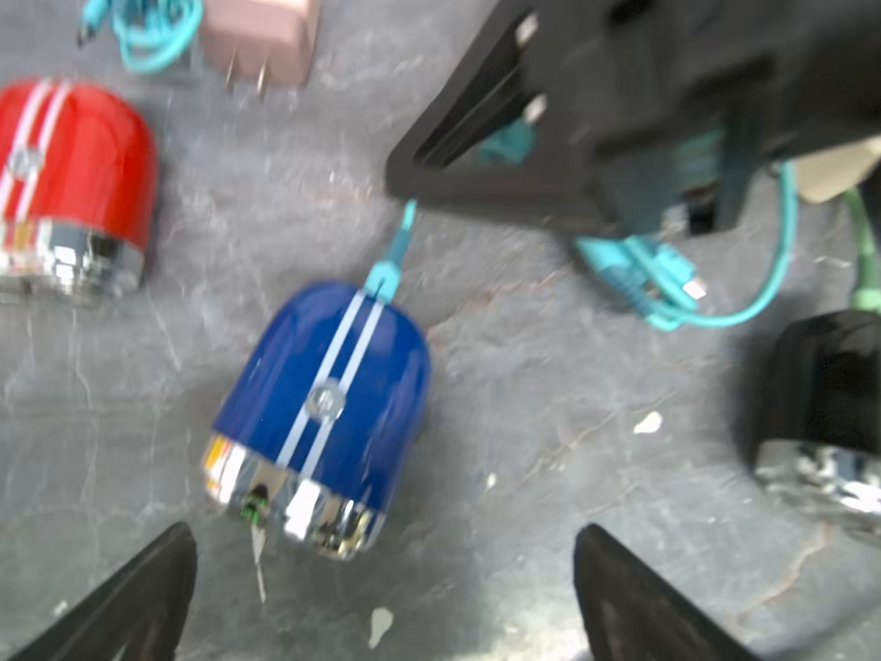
Which one, the red shaver located at column 53, row 172 or the pink charger, is not the leftmost of the two?
the pink charger
If you had to point to where the pink charger isn't, would you point left or right of centre?
right
Which way, leftward or rightward in the camera's view, must the red shaver located at column 53, row 172 be slid to knock into the blue electric shaver located at column 326, row 397?
rightward
Rotating the picture 90 degrees counterclockwise, which would sit farther right, the red shaver located at column 53, row 172 or the blue electric shaver located at column 326, row 397?
the blue electric shaver
